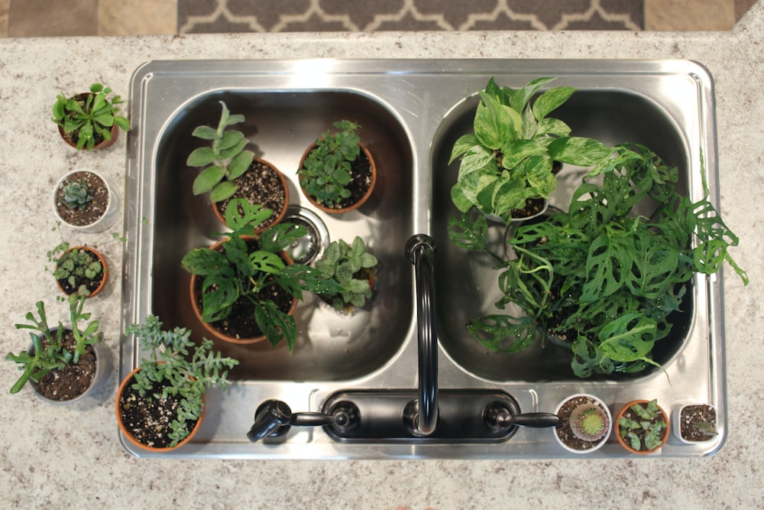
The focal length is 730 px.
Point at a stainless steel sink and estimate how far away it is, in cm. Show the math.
Pixel: (386, 220)
Edge pixels: (129, 220), (716, 280)
Size in pixels = √((716 − 129)² + (280 − 220)²) = 590 px
Physical size ≈ 83.4 cm
Depth = focal length × physical size ÷ size in pixels = 730 × 83.4 ÷ 590 = 103.2 cm
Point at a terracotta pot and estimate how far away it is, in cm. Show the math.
Pixel: (216, 331)
Edge pixels: (194, 314), (296, 297)
Size in pixels = √((296 − 194)² + (314 − 297)²) = 103 px
Physical size ≈ 14.4 cm
Depth = focal length × physical size ÷ size in pixels = 730 × 14.4 ÷ 103 = 102.1 cm
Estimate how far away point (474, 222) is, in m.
1.04
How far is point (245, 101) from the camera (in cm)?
106.2
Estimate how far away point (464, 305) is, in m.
1.10
